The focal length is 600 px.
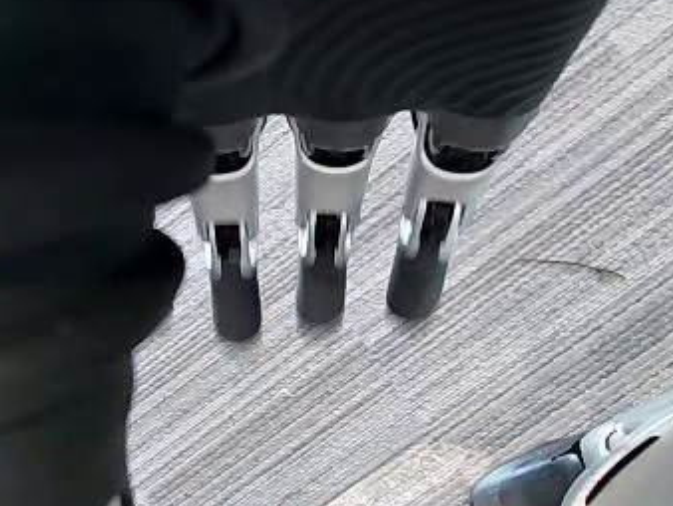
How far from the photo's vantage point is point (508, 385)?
0.561 metres

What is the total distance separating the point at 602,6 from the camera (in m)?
0.084

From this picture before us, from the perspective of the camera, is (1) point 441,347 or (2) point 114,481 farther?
(1) point 441,347

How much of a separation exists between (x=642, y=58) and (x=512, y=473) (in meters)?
0.409

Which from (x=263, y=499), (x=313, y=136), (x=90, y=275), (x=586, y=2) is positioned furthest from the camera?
(x=263, y=499)

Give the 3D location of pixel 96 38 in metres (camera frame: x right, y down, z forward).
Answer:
(-0.018, -0.016, 0.047)

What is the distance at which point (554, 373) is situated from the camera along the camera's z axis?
21.93 inches

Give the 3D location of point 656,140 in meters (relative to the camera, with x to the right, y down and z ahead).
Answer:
(0.290, -0.099, 0.601)

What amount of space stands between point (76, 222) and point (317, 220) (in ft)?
0.357

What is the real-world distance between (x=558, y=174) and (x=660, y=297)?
144 millimetres

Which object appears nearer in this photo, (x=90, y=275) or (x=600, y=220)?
(x=90, y=275)

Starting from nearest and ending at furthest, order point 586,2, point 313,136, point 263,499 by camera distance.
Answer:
point 586,2
point 313,136
point 263,499

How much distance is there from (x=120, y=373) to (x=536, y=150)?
604mm

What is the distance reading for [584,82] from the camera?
24.71 inches

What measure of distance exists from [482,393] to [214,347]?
0.274 metres

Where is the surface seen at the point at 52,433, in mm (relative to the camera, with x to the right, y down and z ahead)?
(-28, 18, 56)

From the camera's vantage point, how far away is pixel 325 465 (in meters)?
0.569

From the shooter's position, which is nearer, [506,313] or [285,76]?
[285,76]

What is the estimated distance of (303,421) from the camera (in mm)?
584

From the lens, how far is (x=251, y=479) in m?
0.578

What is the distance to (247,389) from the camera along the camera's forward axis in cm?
60.3

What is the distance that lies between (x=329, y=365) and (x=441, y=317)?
0.387ft

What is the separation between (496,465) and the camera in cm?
54.3
